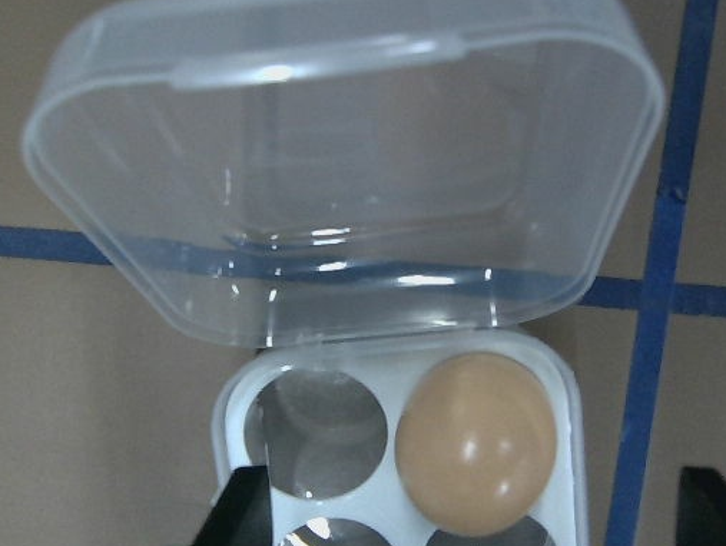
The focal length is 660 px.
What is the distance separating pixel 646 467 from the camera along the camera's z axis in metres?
0.21

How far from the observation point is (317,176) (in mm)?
204

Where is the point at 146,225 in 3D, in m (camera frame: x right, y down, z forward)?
(-0.067, -0.015, 0.210)

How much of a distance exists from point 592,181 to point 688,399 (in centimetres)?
7.8

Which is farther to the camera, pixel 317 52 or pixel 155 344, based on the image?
pixel 155 344

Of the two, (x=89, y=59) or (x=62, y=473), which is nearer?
(x=89, y=59)

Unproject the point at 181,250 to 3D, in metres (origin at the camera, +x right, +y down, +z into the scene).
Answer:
(-0.056, -0.007, 0.211)

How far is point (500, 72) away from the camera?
0.639ft

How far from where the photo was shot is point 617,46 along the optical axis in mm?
192

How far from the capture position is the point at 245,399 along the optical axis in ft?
0.63

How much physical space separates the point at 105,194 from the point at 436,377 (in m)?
0.12

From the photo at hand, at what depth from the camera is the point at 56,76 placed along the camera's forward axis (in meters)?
0.20

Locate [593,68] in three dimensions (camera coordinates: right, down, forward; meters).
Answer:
(0.069, -0.061, 0.193)

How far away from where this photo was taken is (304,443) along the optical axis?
0.20 m

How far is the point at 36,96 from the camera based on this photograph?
205 millimetres

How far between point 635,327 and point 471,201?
0.07 meters

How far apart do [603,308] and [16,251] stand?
18.6 cm

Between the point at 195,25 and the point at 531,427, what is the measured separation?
0.15 meters

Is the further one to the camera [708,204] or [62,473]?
[62,473]

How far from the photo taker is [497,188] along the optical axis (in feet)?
0.66

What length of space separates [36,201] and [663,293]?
198 mm
